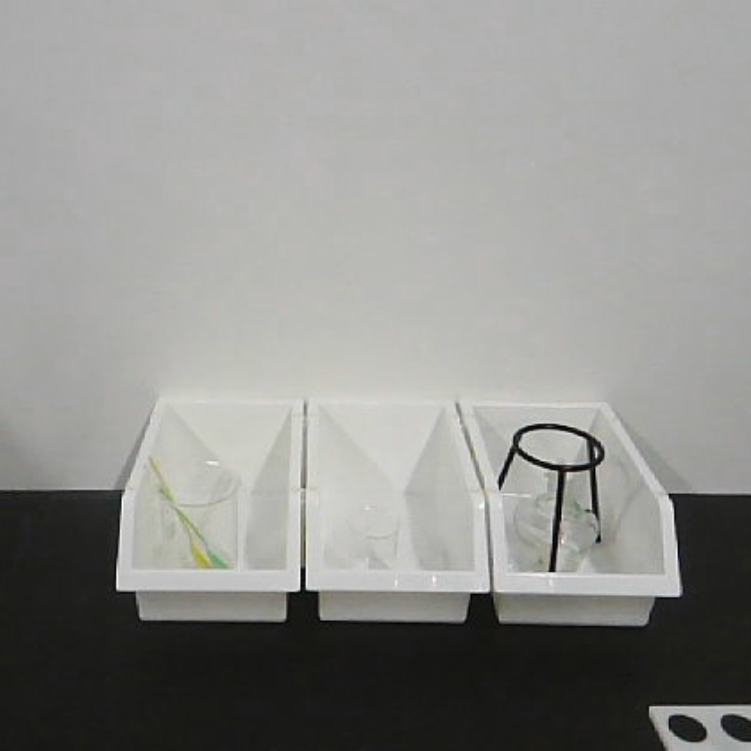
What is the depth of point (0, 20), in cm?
77.8
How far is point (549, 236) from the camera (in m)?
0.849
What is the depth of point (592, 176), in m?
0.830
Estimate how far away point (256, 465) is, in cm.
94.0
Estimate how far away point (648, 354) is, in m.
0.903
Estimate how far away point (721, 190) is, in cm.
83.5
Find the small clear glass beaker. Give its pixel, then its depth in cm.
(371, 539), 86.7 cm
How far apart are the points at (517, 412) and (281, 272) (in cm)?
28.3
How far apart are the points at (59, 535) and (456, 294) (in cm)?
47.3
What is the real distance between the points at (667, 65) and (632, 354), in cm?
28.1
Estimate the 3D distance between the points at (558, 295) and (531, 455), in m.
0.170
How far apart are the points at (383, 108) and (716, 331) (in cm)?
40.9
